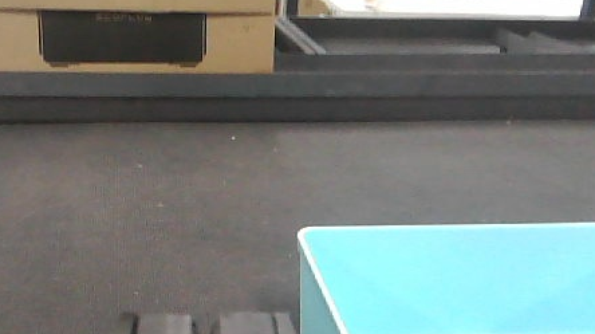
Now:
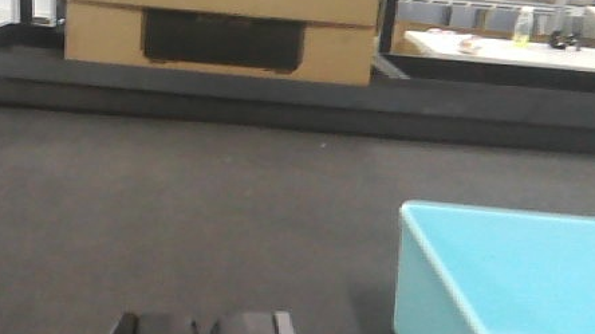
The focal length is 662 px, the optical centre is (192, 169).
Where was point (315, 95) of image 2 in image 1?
[222, 87]
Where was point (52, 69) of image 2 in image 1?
out of view
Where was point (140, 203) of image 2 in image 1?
[51, 231]
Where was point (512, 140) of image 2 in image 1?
[411, 113]
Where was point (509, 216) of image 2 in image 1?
[401, 234]
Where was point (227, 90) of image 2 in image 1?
[133, 89]
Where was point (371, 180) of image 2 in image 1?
[280, 175]
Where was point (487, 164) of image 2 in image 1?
[388, 142]
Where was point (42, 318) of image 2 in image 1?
out of view
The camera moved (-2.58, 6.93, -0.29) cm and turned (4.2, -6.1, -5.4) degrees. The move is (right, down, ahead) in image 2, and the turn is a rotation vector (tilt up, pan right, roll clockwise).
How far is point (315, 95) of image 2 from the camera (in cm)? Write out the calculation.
Match in image 1: (222, 87)
Lens distortion: small
With the camera's turn undone = (222, 87) rotated by (-4.2, 6.1, 5.4) degrees = (298, 142)
Disparity in y = 142 - 95 = 47 px
Pixels from centre = 142 - 169 = -27 px
Depth = (focal length * move down - pixels from centre * move ahead) / disparity = (662 * 6.93 - (-27) * (-0.29)) / 47 = (4587.66 - 7.83) / 47 = 4579.83 / 47 = 97.4 cm
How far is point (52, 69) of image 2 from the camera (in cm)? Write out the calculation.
Match in image 1: out of view, so can't triangulate
Estimated depth: about 96.7 cm
